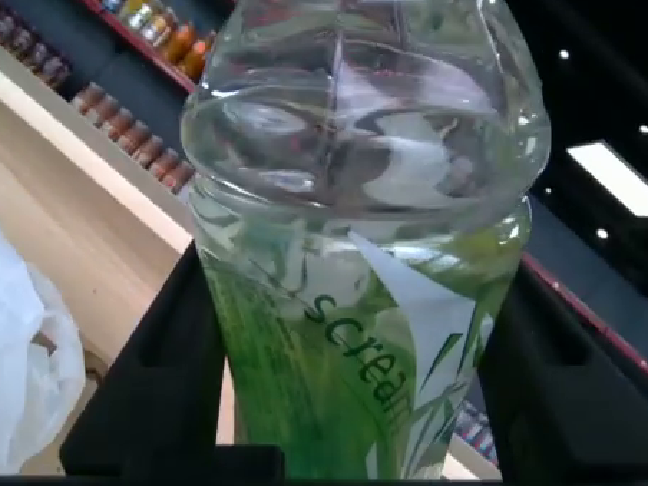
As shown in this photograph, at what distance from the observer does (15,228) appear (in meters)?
0.479

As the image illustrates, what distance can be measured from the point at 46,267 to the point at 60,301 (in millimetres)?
169

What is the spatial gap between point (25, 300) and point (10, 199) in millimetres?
202

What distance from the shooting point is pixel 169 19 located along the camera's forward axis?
1634mm

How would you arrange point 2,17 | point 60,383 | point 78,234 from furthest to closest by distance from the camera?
point 2,17 → point 78,234 → point 60,383

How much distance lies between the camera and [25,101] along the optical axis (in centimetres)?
39.1

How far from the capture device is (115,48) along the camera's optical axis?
1686 millimetres

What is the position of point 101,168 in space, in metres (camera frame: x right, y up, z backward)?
(-0.187, 0.063, -0.393)

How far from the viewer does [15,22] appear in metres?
1.439

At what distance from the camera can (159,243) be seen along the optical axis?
48.4 cm

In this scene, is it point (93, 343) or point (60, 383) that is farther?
point (93, 343)

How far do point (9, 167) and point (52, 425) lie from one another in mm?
318

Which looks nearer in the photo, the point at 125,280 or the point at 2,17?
the point at 125,280

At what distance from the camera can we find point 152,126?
68.41 inches

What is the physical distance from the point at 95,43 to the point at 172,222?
160.7 cm

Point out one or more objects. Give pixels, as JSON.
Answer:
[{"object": "bottle", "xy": [357, 244]}]

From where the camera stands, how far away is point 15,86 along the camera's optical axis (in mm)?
393

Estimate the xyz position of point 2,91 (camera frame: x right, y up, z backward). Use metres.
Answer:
(-0.271, 0.128, -0.390)
